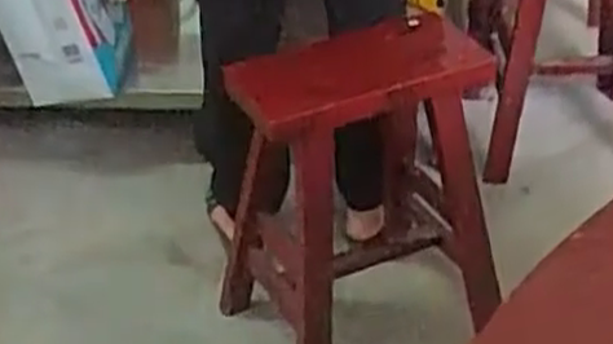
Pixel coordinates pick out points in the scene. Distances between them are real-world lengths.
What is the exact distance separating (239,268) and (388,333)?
0.282 meters

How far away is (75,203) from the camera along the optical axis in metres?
1.945

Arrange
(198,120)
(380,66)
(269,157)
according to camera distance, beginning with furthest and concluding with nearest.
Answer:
(198,120) > (269,157) > (380,66)

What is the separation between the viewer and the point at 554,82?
1.922 metres

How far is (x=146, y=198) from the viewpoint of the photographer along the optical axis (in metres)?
1.913

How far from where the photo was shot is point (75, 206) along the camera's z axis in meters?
1.945

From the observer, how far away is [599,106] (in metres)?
1.968

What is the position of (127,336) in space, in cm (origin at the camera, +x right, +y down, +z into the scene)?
(-32.1, 29.7, 170.4)

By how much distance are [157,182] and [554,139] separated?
847 millimetres

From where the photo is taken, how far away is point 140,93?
1950 millimetres

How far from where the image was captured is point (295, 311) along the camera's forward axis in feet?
5.298

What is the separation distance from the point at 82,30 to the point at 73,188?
352 mm

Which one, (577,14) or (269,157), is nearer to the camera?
(269,157)

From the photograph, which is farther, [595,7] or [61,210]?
[595,7]

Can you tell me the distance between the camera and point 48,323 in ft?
6.007

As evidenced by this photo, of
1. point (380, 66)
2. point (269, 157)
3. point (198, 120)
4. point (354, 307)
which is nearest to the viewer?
point (380, 66)

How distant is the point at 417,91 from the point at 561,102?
2.675ft

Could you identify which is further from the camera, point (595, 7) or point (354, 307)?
point (595, 7)

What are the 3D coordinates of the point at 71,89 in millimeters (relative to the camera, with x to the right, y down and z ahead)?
(-454, -158, 1866)

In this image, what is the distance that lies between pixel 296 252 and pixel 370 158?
0.222m

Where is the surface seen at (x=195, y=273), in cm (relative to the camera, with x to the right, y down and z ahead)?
(-20.5, 18.9, 176.2)

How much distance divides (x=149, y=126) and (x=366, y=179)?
0.637m

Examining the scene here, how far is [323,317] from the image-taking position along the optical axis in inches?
59.33
